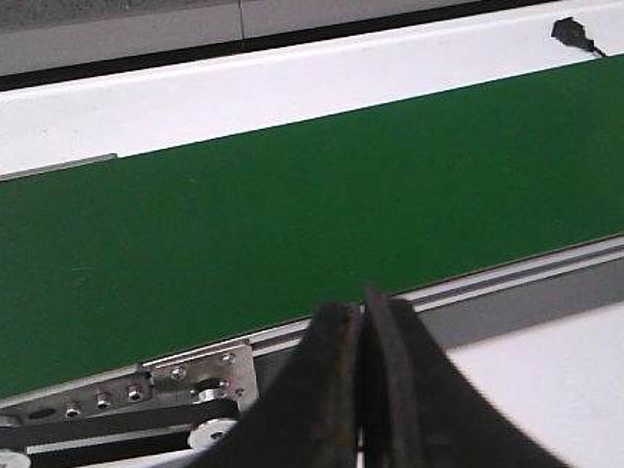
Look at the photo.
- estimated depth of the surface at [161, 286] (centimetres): 37.9
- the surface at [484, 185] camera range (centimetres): 41.4
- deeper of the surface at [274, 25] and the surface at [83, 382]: surface at [274, 25]
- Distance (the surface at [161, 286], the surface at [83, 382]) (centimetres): 6.1
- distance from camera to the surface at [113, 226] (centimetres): 40.8
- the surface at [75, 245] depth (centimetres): 40.1
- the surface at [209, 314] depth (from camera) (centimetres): 36.7
